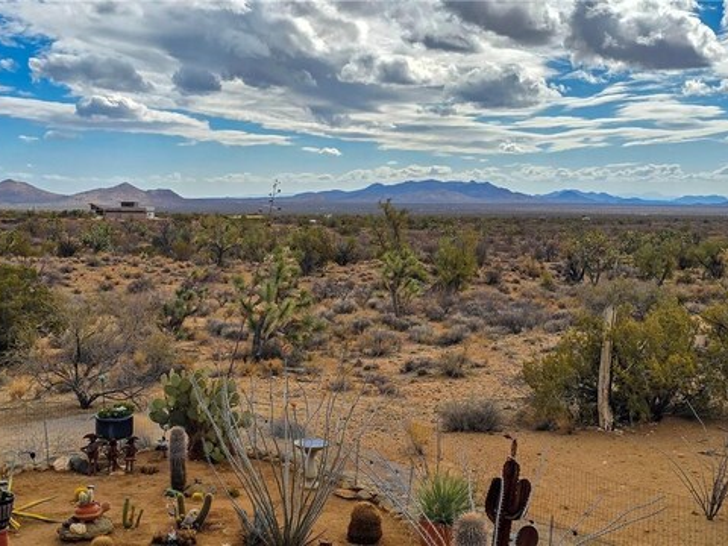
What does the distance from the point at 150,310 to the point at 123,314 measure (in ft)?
13.7

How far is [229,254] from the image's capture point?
42062mm

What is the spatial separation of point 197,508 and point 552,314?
1676 centimetres

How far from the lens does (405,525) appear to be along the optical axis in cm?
877

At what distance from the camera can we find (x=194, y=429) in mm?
10937

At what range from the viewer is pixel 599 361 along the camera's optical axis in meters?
13.2

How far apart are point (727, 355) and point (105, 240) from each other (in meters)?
38.2

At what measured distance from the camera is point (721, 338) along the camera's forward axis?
46.2 ft

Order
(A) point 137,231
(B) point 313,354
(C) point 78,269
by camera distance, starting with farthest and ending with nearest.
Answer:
(A) point 137,231 → (C) point 78,269 → (B) point 313,354

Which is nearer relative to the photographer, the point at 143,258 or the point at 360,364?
the point at 360,364

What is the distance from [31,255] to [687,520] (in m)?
37.0

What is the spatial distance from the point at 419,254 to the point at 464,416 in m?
28.3

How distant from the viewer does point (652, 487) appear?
33.6 ft

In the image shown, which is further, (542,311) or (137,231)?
(137,231)

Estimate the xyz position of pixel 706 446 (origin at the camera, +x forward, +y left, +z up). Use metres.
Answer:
(12.01, -5.10, -2.59)

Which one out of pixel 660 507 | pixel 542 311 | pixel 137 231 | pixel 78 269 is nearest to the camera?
pixel 660 507

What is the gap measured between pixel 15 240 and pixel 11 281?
23.1m

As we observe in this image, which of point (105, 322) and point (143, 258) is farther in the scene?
point (143, 258)

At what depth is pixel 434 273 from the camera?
34.3m

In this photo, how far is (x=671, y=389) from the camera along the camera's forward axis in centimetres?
1307

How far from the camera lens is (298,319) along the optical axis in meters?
19.1

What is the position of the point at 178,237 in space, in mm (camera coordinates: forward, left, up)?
(45492, 10705, 2052)

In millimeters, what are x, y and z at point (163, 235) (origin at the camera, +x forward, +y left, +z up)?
(45870, 11681, 2159)
